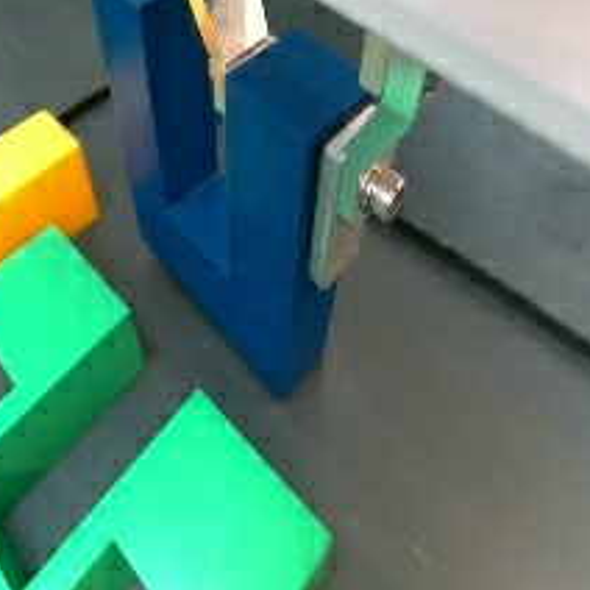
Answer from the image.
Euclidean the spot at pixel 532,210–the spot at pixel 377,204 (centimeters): 12.9
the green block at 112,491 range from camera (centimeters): 13.4
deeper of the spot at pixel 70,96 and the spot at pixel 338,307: spot at pixel 70,96
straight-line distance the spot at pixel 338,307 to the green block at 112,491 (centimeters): 12.1
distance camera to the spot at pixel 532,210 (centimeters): 21.0
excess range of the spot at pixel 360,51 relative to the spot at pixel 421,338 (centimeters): 4.1
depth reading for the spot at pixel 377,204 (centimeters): 11.7
